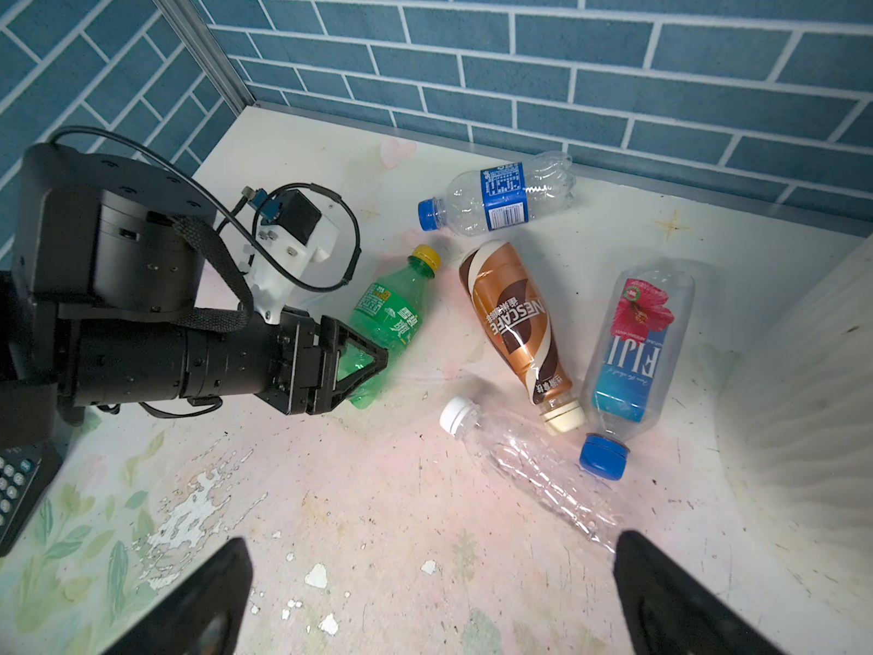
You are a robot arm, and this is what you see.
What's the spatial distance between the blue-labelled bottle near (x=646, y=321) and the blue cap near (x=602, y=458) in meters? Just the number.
0.104

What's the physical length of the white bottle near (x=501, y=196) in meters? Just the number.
0.156

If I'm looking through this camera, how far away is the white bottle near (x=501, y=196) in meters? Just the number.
0.362

